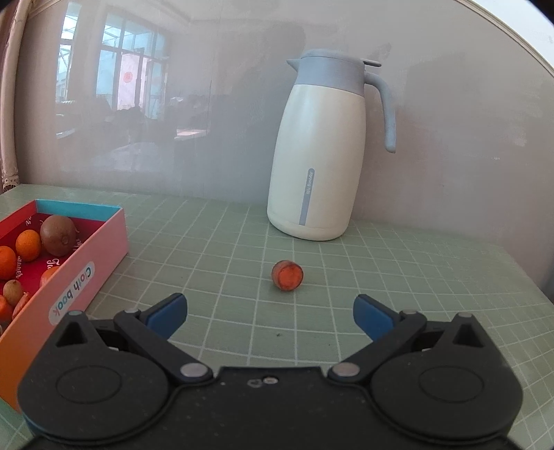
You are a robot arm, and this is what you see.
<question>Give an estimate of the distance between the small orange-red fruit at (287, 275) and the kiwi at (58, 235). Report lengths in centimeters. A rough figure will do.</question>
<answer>27 centimetres</answer>
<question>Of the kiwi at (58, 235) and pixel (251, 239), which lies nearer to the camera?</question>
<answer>the kiwi at (58, 235)</answer>
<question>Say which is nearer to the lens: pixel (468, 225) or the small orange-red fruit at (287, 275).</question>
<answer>the small orange-red fruit at (287, 275)</answer>
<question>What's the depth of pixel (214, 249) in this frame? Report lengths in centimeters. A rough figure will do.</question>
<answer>32 centimetres</answer>
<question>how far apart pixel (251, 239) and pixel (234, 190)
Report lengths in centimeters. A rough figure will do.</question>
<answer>16 centimetres</answer>
